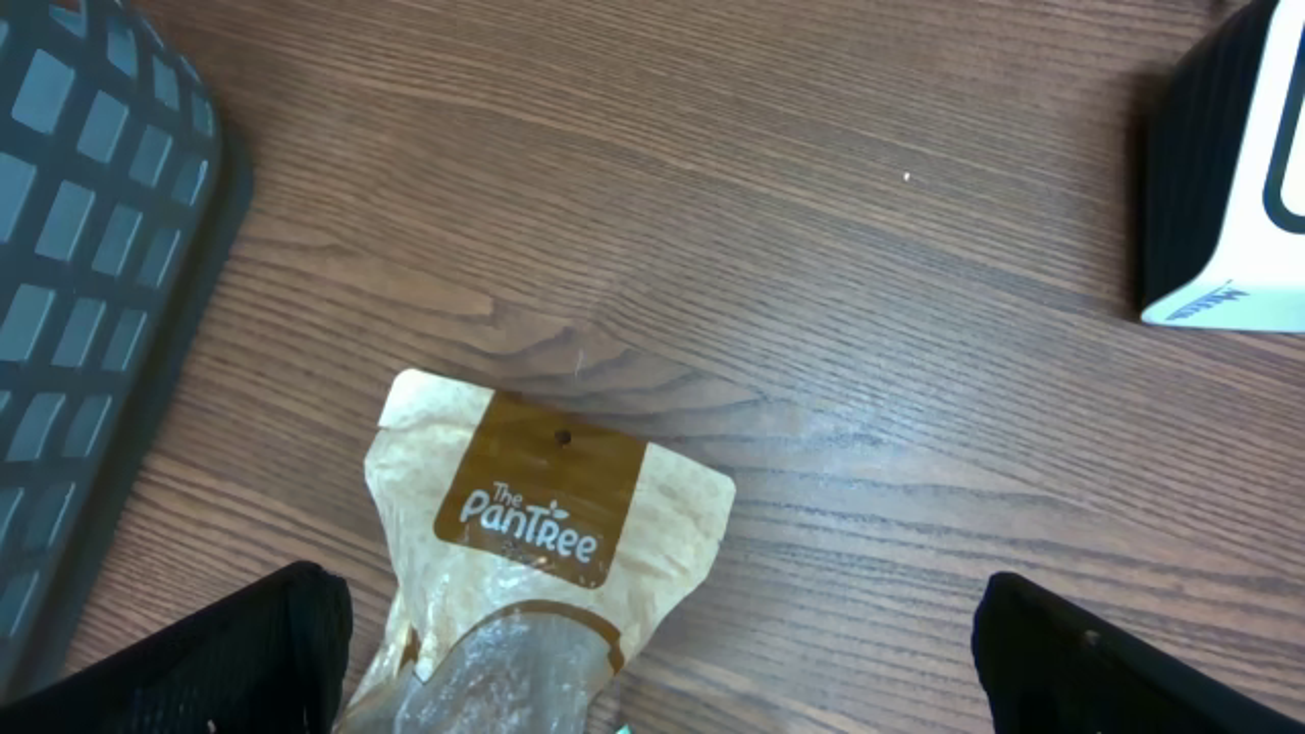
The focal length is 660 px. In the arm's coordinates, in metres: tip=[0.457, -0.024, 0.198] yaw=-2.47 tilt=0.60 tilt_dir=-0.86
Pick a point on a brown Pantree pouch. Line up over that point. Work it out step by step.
Brown Pantree pouch: at (541, 539)
Going straight down, the gripper lands at: (662, 514)
Offset right in the picture ≈ -0.046 m
Offset up in the picture ≈ -0.008 m
Picture right, in the arm's axes = (cos(yaw), sin(yaw)) = (cos(-2.47), sin(-2.47)) = (-0.783, -0.622)
Picture up, in the arm's axes = (-sin(yaw), cos(yaw)) = (0.622, -0.783)
Move = offset right × picture right + offset up × picture up = -0.046 × (-0.783, -0.622) + (-0.008) × (0.622, -0.783) = (0.031, 0.035) m
Target = tip + move = (0.457, -0.024) + (0.031, 0.035) = (0.488, 0.011) m
Length of the move = √(0.031² + 0.035²) = 0.047 m
Lined up already (within 0.02 m)? 0.047 ≥ 0.02, so no
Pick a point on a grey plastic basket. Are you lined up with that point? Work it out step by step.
Grey plastic basket: at (82, 306)
Going straight down, the gripper lands at: (662, 514)
Offset right in the picture ≈ -0.209 m
Offset up in the picture ≈ 0.075 m
Picture right, in the arm's axes = (cos(yaw), sin(yaw)) = (cos(-2.47), sin(-2.47)) = (-0.783, -0.622)
Picture up, in the arm's axes = (-sin(yaw), cos(yaw)) = (0.622, -0.783)
Move = offset right × picture right + offset up × picture up = -0.209 × (-0.783, -0.622) + 0.075 × (0.622, -0.783) = (0.210, 0.071) m
Target = tip + move = (0.457, -0.024) + (0.210, 0.071) = (0.667, 0.047) m
Length of the move = √(0.210² + 0.071²) = 0.222 m
Lined up (within 0.02 m)? 0.222 ≥ 0.02, so no
